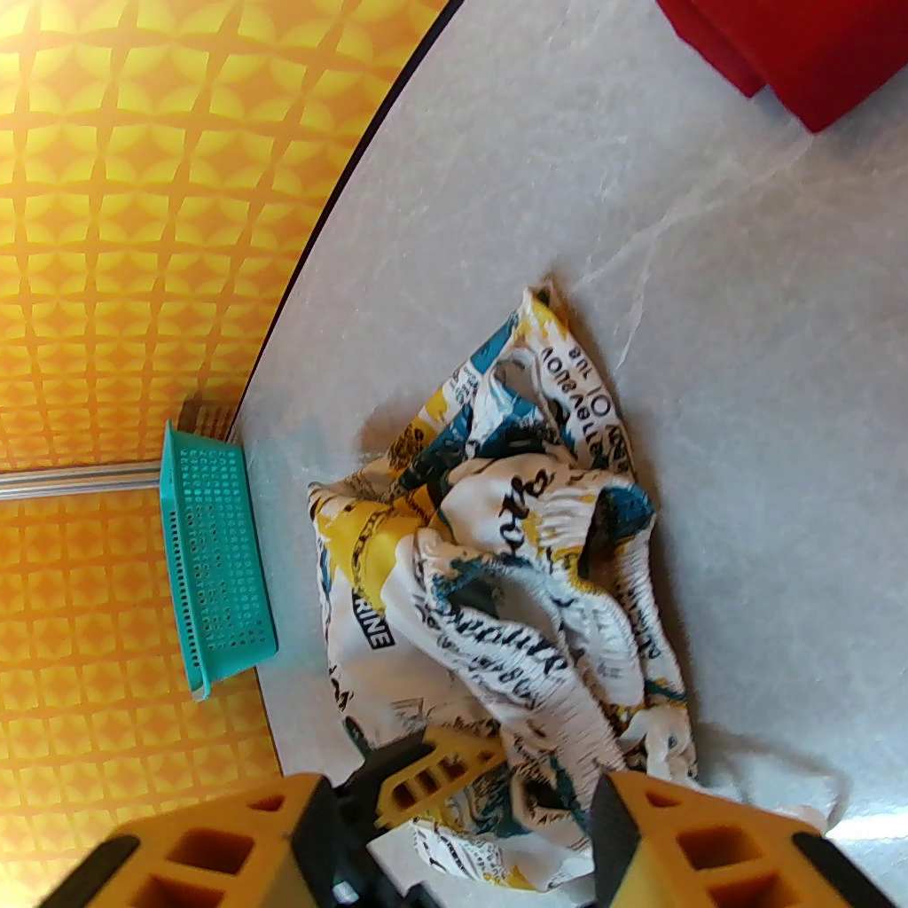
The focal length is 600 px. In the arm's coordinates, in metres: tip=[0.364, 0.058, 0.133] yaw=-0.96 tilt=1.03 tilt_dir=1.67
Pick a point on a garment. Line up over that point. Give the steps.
Garment: at (514, 551)
Where the gripper would land: (787, 625)
Error right in the picture ~ -0.092 m
Error up in the picture ~ 0.019 m
Picture right, in the arm's axes = (cos(yaw), sin(yaw)) = (cos(-0.96), sin(-0.96)) = (0.574, -0.819)
Picture up, in the arm's axes = (-sin(yaw), cos(yaw)) = (0.819, 0.574)
Move = error right * picture right + error up * picture up = -0.092 * (0.574, -0.819) + 0.019 * (0.819, 0.574) = (-0.037, 0.086) m
New position = tip + move = (0.364, 0.058) + (-0.037, 0.086) = (0.327, 0.144) m
Distance to move = sqrt((-0.037)**2 + 0.086**2) = 0.094 m
Lined up before moving (within 0.02 m)? 0.094 >= 0.02, so no
